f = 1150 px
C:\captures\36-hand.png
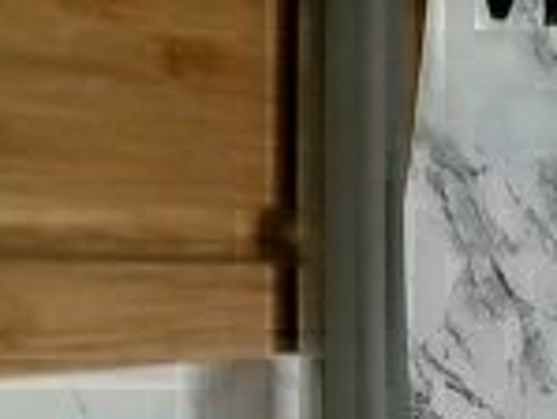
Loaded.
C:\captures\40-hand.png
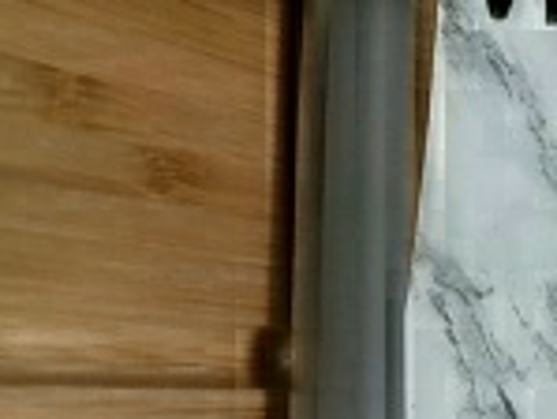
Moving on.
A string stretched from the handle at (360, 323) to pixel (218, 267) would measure 2.3 centimetres.
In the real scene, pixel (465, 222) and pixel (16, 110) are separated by 12.7 centimetres, point to point.
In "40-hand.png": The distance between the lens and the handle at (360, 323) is 16.9 centimetres.
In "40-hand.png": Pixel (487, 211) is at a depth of 25.2 centimetres.
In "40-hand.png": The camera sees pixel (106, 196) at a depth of 15.0 centimetres.
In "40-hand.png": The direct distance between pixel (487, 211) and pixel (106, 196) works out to 12.3 centimetres.
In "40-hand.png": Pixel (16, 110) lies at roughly 14.2 centimetres from the camera.
